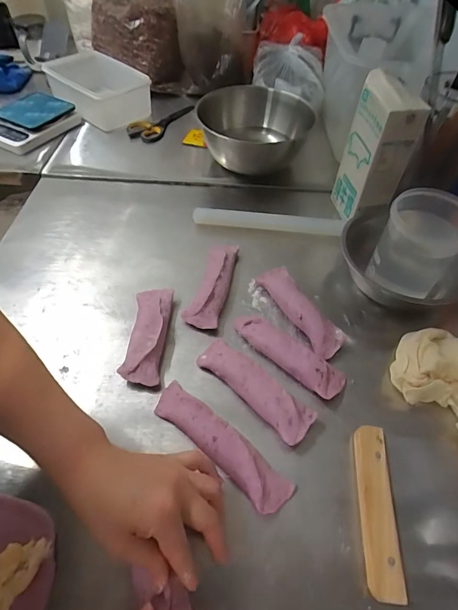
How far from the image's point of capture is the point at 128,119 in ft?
2.481

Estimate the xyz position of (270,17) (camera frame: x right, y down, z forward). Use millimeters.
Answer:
(95, -656, 816)

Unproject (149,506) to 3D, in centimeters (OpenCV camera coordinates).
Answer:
(-6.1, 15.3, 27.1)

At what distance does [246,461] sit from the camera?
1.174 ft

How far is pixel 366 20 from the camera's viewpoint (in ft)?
2.371

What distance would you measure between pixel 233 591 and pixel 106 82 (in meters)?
1.020

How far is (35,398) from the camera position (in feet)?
0.932

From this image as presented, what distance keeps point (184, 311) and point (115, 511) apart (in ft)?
0.866

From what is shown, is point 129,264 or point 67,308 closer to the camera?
point 67,308

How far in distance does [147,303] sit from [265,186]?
33.9 centimetres

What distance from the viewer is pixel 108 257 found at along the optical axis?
0.563 metres

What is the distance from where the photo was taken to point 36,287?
51.6 cm

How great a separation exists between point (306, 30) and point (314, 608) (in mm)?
1052

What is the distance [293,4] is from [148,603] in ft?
3.693

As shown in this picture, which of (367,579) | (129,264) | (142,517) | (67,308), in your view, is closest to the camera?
(142,517)

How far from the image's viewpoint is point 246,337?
1.517ft

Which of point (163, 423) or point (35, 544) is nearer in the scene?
point (35, 544)

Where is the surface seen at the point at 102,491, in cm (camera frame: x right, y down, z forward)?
(-9.6, 14.2, 27.2)

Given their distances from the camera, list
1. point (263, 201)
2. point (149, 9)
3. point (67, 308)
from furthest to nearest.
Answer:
point (149, 9) > point (263, 201) > point (67, 308)

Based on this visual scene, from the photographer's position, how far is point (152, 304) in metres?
0.479

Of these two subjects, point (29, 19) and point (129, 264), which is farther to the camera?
point (29, 19)

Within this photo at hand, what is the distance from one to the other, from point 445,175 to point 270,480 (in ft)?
1.601

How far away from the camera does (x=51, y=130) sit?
29.44 inches
